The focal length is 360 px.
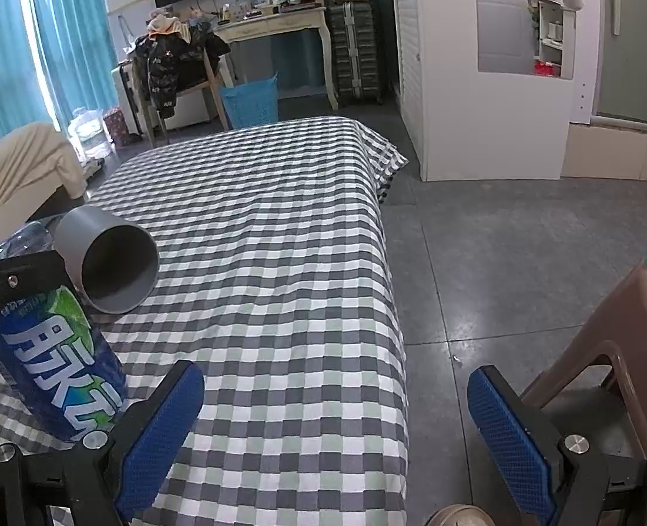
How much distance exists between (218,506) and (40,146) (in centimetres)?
176.9

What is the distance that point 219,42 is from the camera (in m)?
1.745

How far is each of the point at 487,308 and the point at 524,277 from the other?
0.173m

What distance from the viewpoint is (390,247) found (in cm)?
106.8

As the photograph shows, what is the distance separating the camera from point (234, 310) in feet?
0.781

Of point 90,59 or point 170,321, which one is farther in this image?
point 90,59

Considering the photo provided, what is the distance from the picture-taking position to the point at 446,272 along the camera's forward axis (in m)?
0.953

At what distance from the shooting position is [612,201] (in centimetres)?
110.8

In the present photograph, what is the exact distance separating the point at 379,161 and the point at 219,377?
0.400 m

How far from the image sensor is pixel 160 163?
499mm

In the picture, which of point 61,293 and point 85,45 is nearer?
point 61,293

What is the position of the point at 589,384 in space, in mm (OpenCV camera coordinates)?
(572, 263, 598)

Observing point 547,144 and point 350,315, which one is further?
point 547,144

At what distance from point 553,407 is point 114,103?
3.736m

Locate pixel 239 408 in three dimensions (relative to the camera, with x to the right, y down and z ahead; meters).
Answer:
(-0.046, 0.079, 0.183)

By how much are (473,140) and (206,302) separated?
1.251 metres

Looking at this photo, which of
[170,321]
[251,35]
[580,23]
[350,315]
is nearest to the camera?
[350,315]

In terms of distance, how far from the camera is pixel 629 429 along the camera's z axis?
49.0 centimetres

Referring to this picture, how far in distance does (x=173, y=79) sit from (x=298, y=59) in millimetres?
1180

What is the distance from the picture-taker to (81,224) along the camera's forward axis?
0.241m

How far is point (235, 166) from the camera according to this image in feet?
1.413

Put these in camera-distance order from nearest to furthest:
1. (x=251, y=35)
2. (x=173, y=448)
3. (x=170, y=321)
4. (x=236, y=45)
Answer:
1. (x=173, y=448)
2. (x=170, y=321)
3. (x=251, y=35)
4. (x=236, y=45)

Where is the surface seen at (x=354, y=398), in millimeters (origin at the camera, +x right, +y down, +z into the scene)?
(15, 69, 176)
